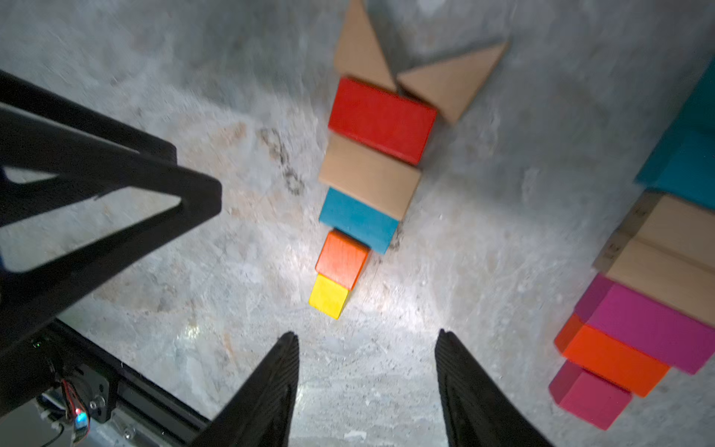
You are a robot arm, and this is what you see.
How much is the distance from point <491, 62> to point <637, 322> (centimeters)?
roughly 16.2 cm

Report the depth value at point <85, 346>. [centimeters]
roughly 27.8 cm

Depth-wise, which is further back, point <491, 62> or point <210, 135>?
point <210, 135>

